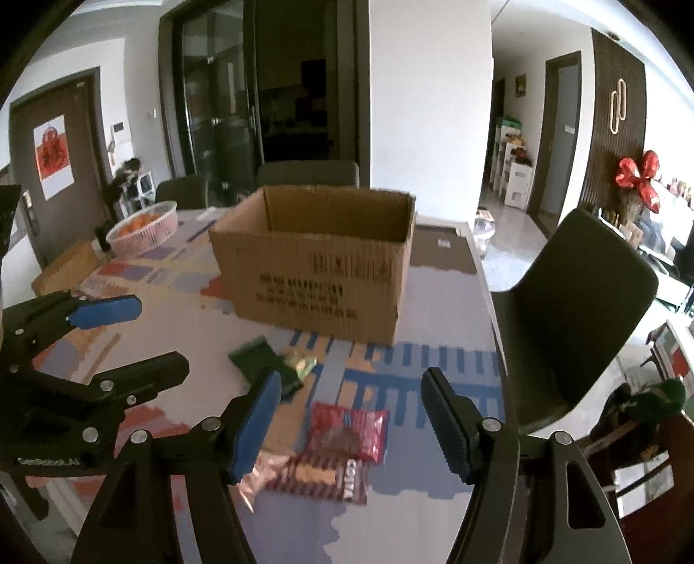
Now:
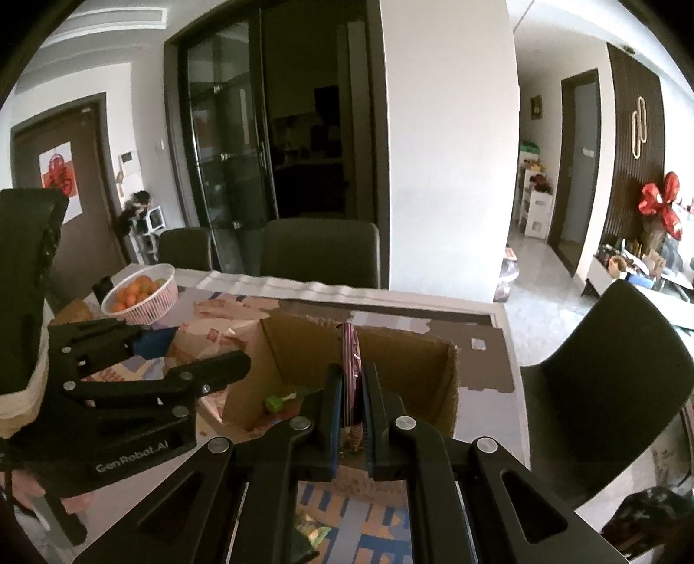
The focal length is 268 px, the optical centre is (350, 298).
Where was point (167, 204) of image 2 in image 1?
[157, 169]
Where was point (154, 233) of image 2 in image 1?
[145, 197]
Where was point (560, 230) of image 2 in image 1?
[539, 201]
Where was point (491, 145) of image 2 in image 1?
[465, 108]
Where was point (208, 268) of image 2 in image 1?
[205, 207]
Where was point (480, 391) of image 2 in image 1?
[446, 271]
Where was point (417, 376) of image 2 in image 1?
[387, 230]
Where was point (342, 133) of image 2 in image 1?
[327, 99]
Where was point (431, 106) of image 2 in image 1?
[410, 74]
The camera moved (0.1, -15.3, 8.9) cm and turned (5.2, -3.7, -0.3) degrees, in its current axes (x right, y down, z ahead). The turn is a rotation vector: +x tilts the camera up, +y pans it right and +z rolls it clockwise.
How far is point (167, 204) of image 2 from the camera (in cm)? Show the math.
Same point in image 1: (157, 169)
Lens distortion: too large to triangulate
Depth by eye ≈ 168.6 cm
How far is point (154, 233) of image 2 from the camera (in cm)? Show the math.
Same point in image 1: (145, 197)
Lens distortion: too large to triangulate
Depth by eye ≈ 171.3 cm
